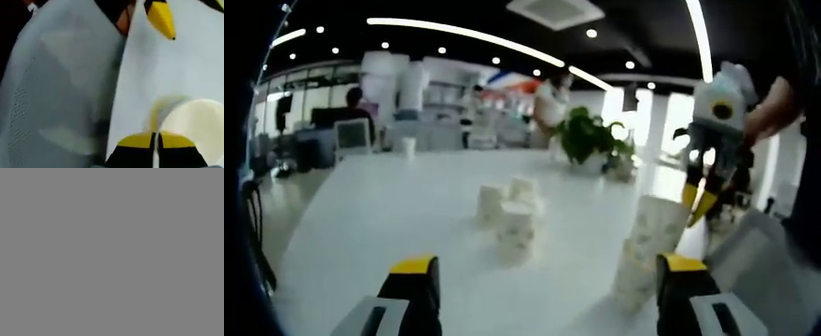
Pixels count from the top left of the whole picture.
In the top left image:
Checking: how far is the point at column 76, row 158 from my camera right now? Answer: 23.8 centimetres
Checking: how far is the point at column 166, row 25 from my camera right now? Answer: 14.9 centimetres
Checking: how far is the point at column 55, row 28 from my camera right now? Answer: 20.1 centimetres
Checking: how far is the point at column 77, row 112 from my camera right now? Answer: 25.0 centimetres
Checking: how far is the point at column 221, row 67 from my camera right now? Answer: 25.1 centimetres
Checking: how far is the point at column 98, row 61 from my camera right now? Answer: 28.6 centimetres
